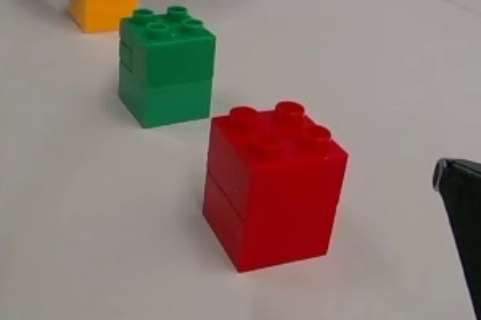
With x increasing to the right across the image, is the x-coordinate of the red cube at pixel (275, 164) greater than that of the green cube at pixel (169, 47)?
Yes.
Going from the top of the image toward the bottom, which do you get to later: the red cube at pixel (275, 164) or the green cube at pixel (169, 47)?
The red cube.
With x increasing rightward in the image, would sorting the list [the red cube at pixel (275, 164), the green cube at pixel (169, 47)] by ascending x leave it unchanged?
No.
